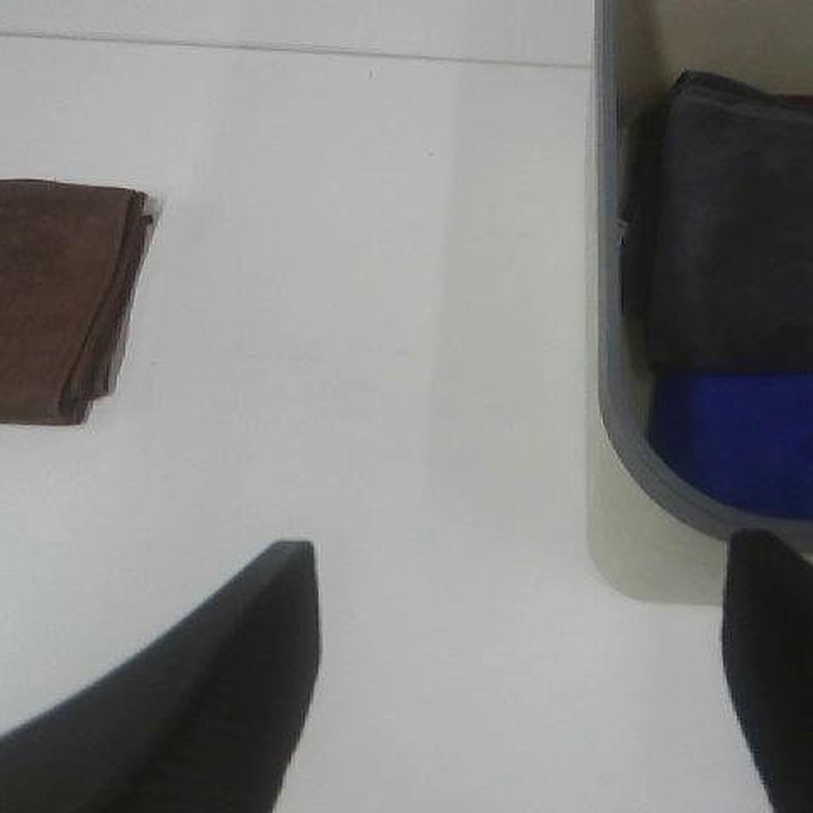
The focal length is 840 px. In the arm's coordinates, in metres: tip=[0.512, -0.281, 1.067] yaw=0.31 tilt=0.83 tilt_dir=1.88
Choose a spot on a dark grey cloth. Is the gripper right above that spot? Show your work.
Dark grey cloth: pixel (781, 239)
Where the gripper would land: (495, 742)
Offset right in the picture ≈ 0.160 m
Offset up in the picture ≈ 0.260 m
Picture right, in the arm's axes = (cos(yaw), sin(yaw)) = (cos(0.31), sin(0.31)) = (0.952, 0.305)
Picture up, in the arm's axes = (-sin(yaw), cos(yaw)) = (-0.305, 0.952)
Move = offset right × picture right + offset up × picture up = 0.160 × (0.952, 0.305) + 0.260 × (-0.305, 0.952) = (0.073, 0.296) m
New position = tip + move = (0.512, -0.281) + (0.073, 0.296) = (0.585, 0.015) m
Length of the move = √(0.073² + 0.296²) = 0.305 m
Lined up (within 0.02 m)? 0.305 ≥ 0.02, so no
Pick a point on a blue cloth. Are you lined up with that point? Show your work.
Blue cloth: pixel (812, 434)
Where the gripper would land: (495, 742)
Offset right in the picture ≈ 0.165 m
Offset up in the picture ≈ 0.148 m
Picture right, in the arm's axes = (cos(yaw), sin(yaw)) = (cos(0.31), sin(0.31)) = (0.952, 0.305)
Picture up, in the arm's axes = (-sin(yaw), cos(yaw)) = (-0.305, 0.952)
Move = offset right × picture right + offset up × picture up = 0.165 × (0.952, 0.305) + 0.148 × (-0.305, 0.952) = (0.112, 0.191) m
New position = tip + move = (0.512, -0.281) + (0.112, 0.191) = (0.624, -0.090) m
Length of the move = √(0.112² + 0.191²) = 0.221 m
Lined up (within 0.02 m)? 0.221 ≥ 0.02, so no
